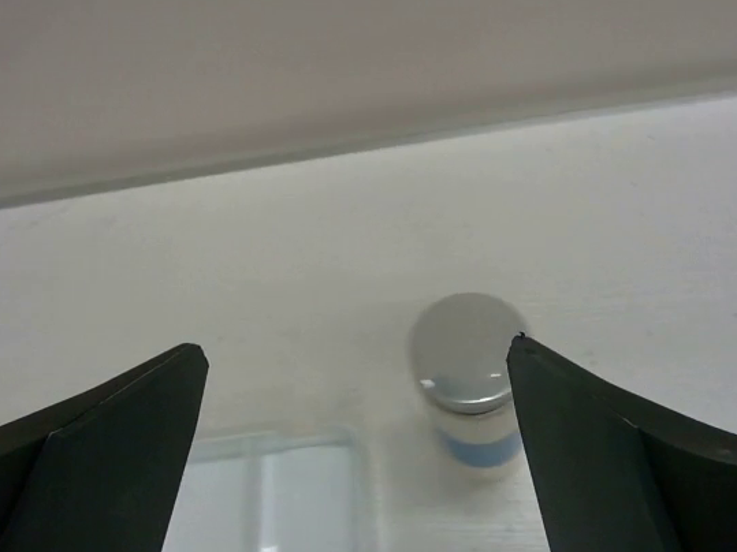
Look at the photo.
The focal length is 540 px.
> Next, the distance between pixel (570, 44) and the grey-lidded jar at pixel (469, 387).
Roughly 36.6 centimetres in a straight line.
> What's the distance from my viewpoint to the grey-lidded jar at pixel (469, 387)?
Roughly 23.3 centimetres from the viewpoint.
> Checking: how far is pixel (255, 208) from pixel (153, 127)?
roughly 14.8 centimetres
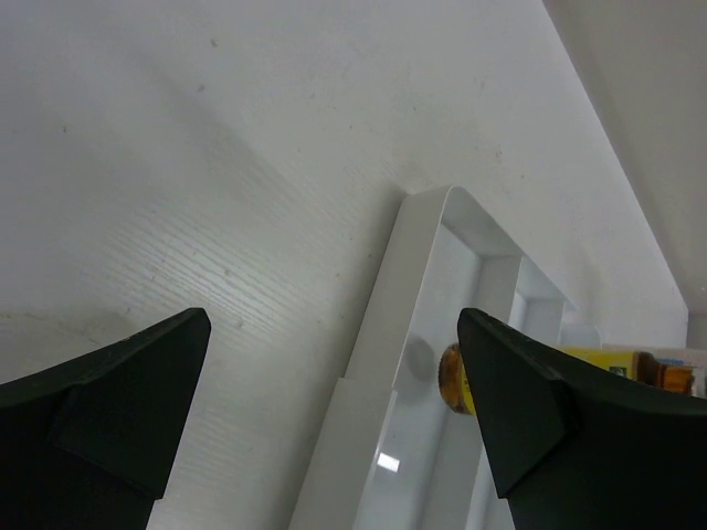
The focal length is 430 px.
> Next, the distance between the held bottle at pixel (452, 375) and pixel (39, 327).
Roughly 19.8 centimetres in a straight line.
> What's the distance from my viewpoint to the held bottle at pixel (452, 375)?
Roughly 24.5 centimetres from the viewpoint.
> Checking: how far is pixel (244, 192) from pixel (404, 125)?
roughly 13.5 centimetres
